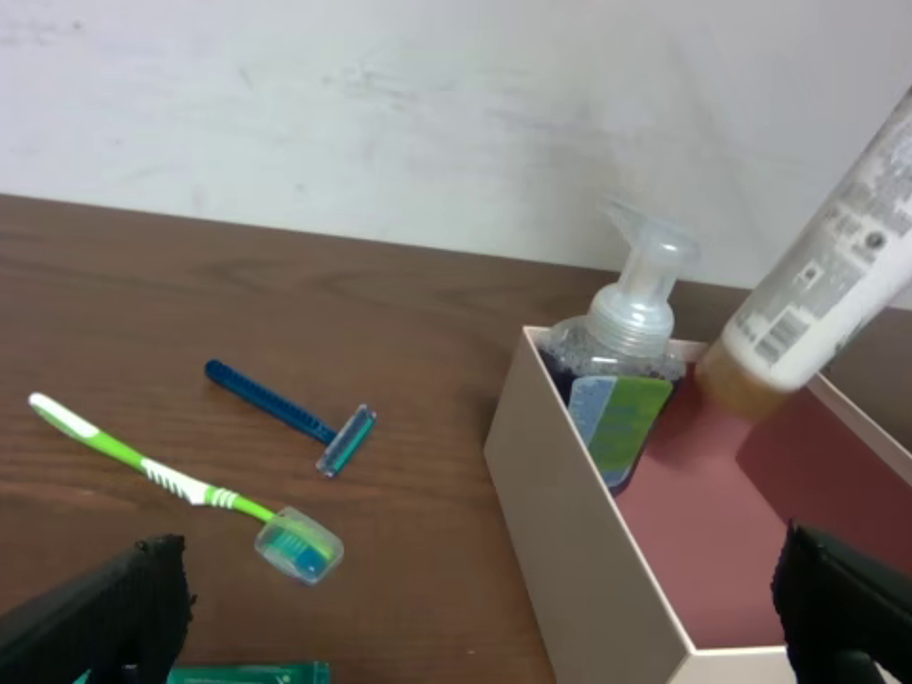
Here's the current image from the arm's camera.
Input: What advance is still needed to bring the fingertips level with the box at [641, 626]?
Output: 8.2cm
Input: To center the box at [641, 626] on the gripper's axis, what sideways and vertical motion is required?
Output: 6.2cm right; 11.5cm down
